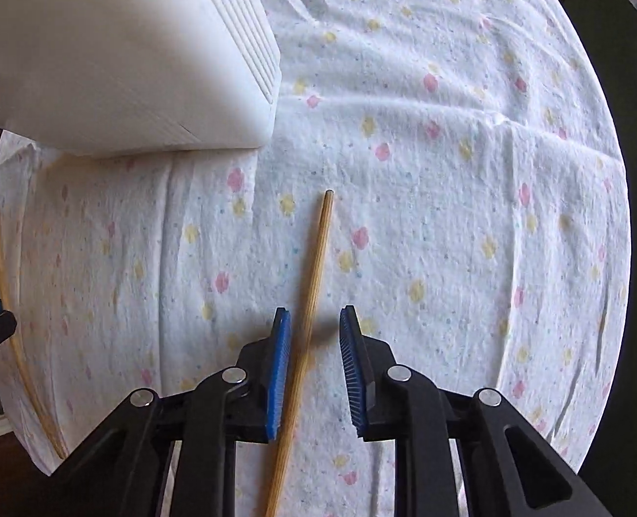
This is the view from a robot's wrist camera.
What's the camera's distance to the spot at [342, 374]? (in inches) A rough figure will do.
I'd say 5 inches.

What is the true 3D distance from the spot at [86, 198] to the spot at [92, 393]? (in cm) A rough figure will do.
Straight line: 14 centimeters.

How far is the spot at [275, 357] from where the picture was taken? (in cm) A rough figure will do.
Approximately 9 centimeters.

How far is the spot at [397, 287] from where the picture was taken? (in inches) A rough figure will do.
Around 5 inches.

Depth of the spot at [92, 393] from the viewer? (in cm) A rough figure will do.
Looks like 15 centimeters.

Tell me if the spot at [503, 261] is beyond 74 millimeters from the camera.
yes

